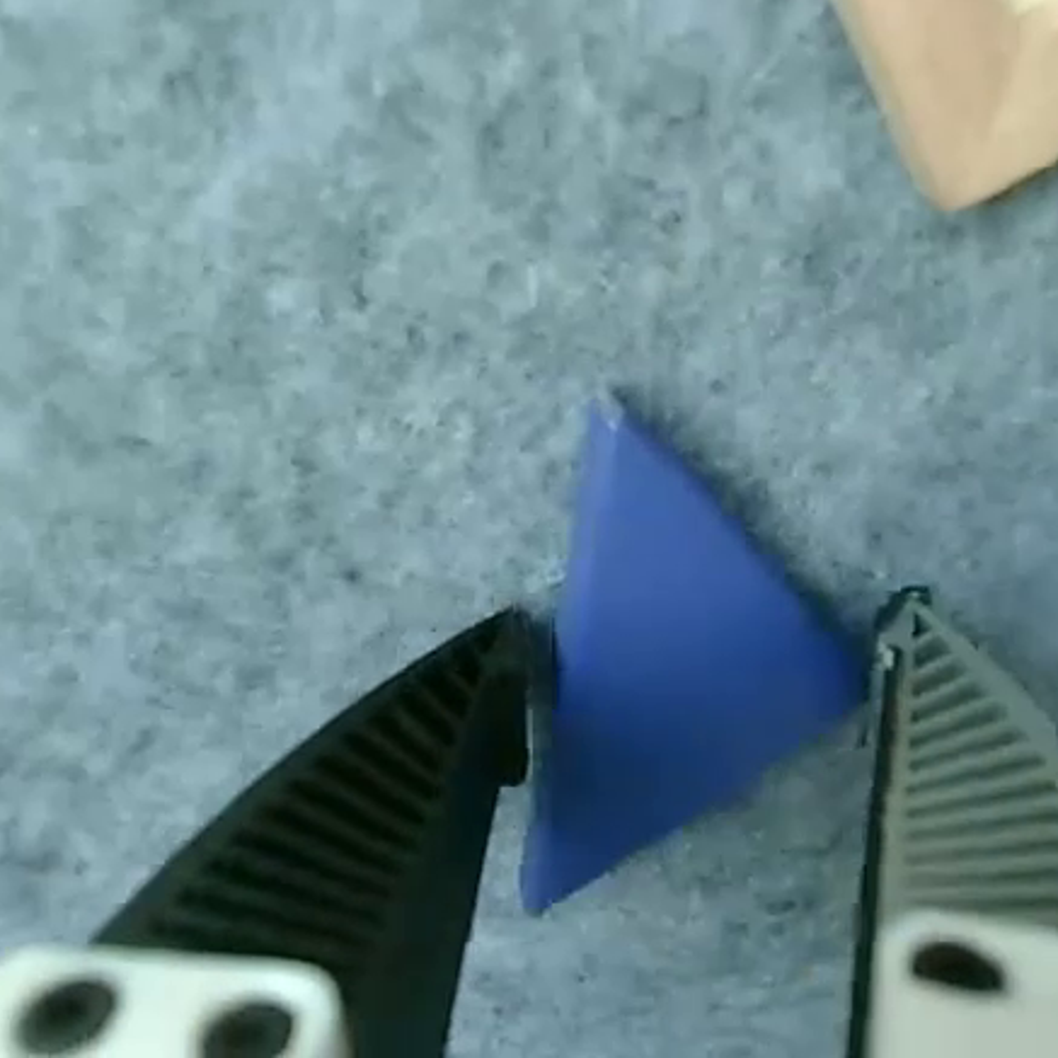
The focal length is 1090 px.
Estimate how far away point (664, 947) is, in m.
0.146
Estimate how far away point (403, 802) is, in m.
0.097
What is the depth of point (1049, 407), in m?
0.110
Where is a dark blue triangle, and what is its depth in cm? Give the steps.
Position in the image: (700, 671)
Endpoints: (558, 656), (862, 699)
Span in pixels = sqrt((862 - 558)**2 + (699 - 656)**2) = 307 px
Physical span ~ 3.4 cm
Depth = focal length * physical span / span in pixels = 1090 * 3.4 / 307 = 12.1 cm
